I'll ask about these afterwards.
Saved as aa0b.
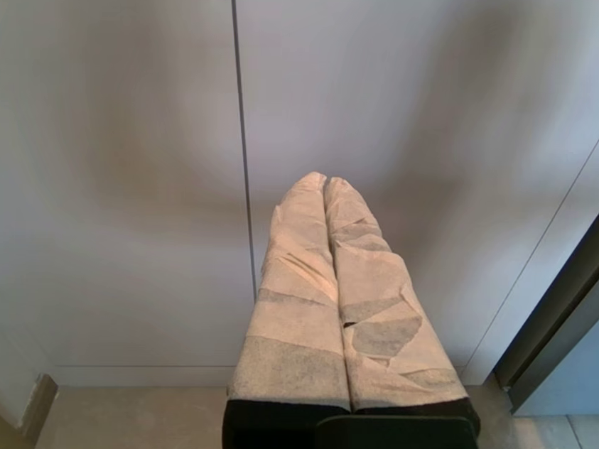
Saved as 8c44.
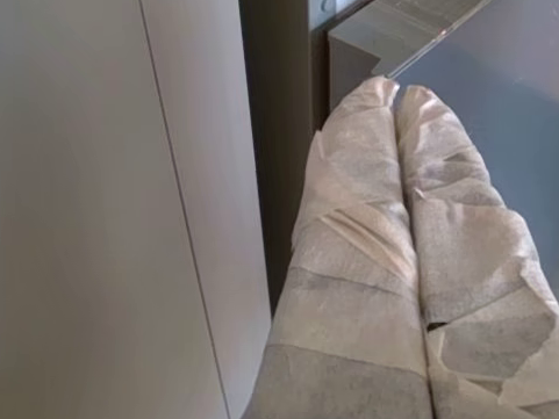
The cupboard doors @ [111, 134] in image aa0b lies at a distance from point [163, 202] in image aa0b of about 121 mm.
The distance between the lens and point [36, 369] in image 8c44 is 477 mm.
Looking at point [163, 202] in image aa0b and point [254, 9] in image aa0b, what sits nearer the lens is point [254, 9] in image aa0b.
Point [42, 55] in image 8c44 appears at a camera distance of 350 mm.
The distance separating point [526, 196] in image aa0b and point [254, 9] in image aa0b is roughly 456 mm.
